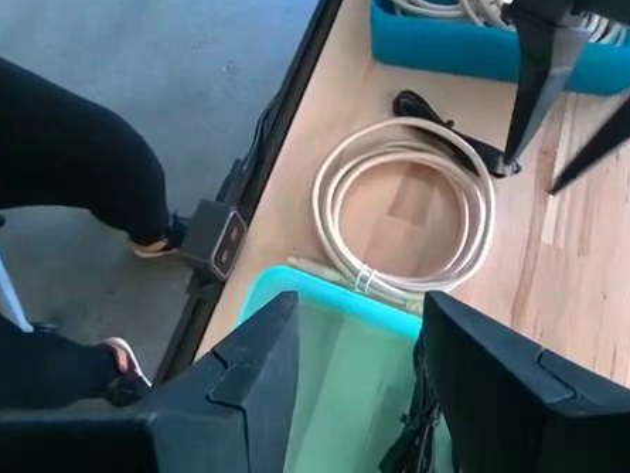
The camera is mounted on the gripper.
How much distance lies between the surface at 249,54 and the surface at 208,111, point to point?
0.7 ft

Can you see whether the surface at 289,186 or the surface at 234,149 is farther from the camera?
the surface at 234,149

Distance from the surface at 411,431 to the surface at 289,186?
0.7 ft

distance from camera to the surface at 364,363?
1.1 ft

By what amount is the surface at 249,54 deeper than the surface at 411,431?
3.5 ft

